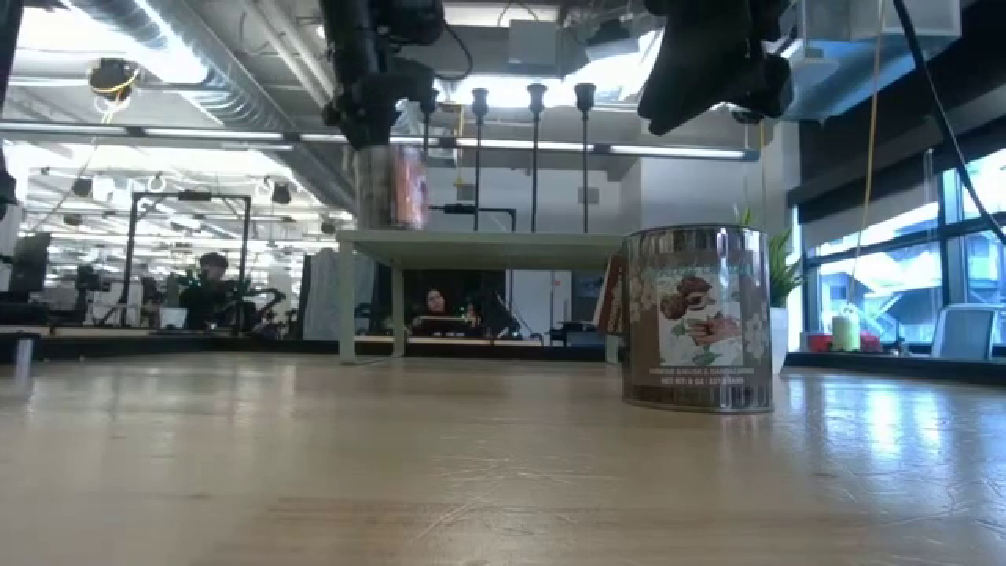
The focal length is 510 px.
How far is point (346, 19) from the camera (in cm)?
53.4
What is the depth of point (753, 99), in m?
0.390
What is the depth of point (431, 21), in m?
0.587
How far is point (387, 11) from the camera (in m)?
0.564
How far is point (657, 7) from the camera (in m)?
0.380
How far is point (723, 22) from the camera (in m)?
0.291
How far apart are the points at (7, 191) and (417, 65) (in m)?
0.387
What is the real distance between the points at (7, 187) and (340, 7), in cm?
33.5
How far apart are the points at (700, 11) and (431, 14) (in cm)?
36.9
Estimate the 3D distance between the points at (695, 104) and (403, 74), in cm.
29.5
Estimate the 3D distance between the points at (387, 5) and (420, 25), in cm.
4.2
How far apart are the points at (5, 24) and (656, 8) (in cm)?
50.9
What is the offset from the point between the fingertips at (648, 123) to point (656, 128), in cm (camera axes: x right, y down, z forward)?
0.7, 0.1, 0.6
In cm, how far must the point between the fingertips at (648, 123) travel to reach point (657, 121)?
1.1
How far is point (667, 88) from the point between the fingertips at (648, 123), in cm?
2.6
